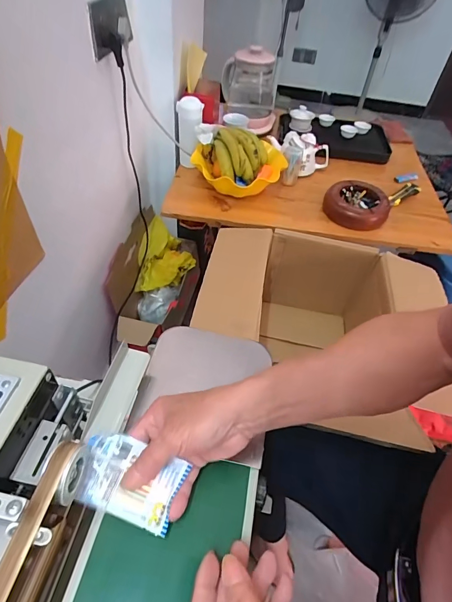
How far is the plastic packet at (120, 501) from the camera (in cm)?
34.5
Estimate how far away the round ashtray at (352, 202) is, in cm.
96.8
